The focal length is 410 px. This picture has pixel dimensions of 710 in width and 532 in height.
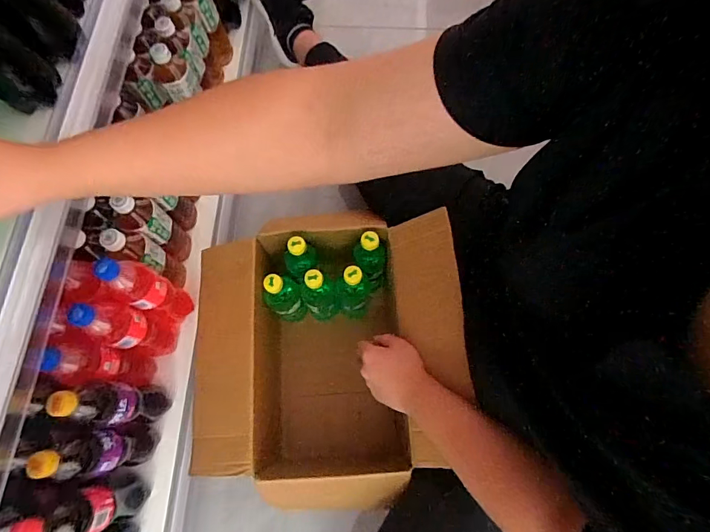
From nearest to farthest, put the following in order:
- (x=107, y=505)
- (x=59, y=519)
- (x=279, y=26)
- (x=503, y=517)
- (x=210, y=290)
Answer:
(x=503, y=517) < (x=59, y=519) < (x=107, y=505) < (x=210, y=290) < (x=279, y=26)

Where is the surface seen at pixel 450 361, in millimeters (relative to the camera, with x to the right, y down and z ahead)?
(133, 133, 578)

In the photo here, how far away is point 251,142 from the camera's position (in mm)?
368

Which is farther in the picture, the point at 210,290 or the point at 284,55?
the point at 284,55

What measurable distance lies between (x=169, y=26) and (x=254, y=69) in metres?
0.305

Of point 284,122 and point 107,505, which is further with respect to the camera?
point 107,505

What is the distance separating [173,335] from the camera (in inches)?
28.92

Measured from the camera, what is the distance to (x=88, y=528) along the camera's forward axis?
0.533 metres

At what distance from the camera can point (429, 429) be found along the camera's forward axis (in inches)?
21.00

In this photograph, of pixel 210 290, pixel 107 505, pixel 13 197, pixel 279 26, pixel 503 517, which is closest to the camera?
pixel 13 197

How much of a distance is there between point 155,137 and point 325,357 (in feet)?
2.017

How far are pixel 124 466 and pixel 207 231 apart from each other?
436 millimetres

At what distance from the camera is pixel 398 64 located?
321mm

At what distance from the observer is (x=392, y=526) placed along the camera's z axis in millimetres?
655

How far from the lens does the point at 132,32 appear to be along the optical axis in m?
0.736

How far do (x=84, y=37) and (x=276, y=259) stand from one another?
0.406 meters

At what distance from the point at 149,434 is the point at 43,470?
216 mm

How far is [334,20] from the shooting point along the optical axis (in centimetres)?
113.8

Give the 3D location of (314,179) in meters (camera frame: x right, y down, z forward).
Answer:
(-0.038, -0.082, 0.393)

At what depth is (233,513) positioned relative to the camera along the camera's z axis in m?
0.828

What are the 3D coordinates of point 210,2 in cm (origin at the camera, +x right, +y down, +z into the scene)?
(-29.1, -53.1, 83.5)

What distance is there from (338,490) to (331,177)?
0.477 metres

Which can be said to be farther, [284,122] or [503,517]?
[503,517]
